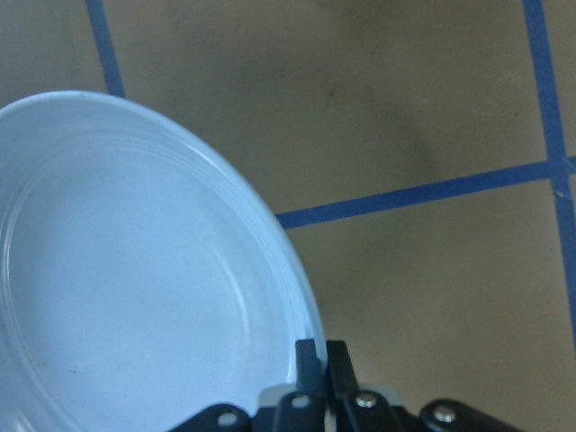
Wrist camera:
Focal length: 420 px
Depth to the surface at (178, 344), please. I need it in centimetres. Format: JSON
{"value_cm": 20.0}
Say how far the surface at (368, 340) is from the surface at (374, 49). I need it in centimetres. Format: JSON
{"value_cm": 17.0}
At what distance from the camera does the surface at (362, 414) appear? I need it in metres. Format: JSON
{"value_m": 0.108}
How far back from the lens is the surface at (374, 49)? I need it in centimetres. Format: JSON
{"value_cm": 23.3}
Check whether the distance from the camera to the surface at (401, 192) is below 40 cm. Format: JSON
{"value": true}
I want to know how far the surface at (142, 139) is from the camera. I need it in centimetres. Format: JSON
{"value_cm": 16.8}
